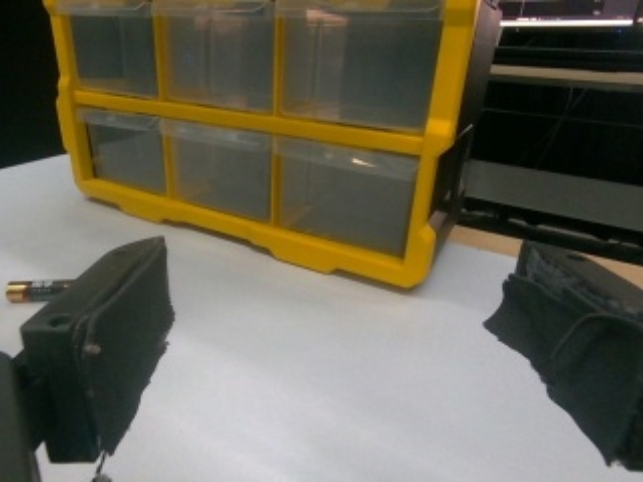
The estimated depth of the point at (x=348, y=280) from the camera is 36 centimeters.
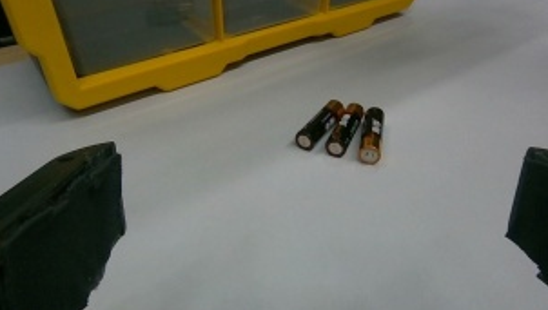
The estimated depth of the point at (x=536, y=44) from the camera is 40 centimeters.
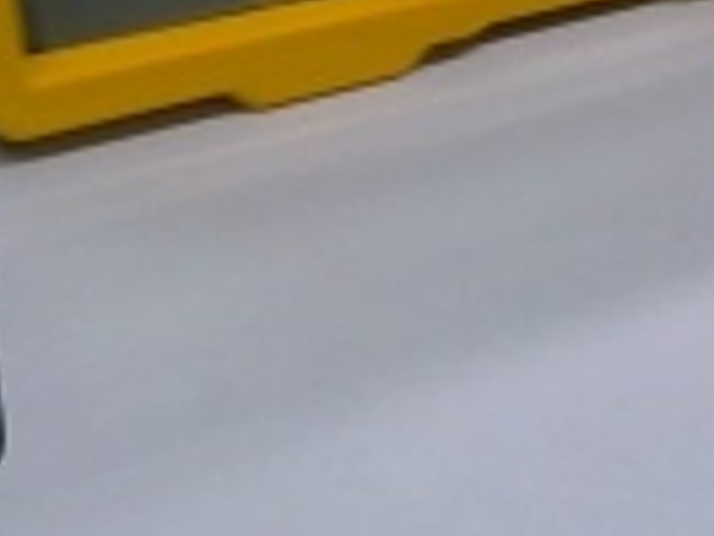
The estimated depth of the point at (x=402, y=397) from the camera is 25 centimeters.
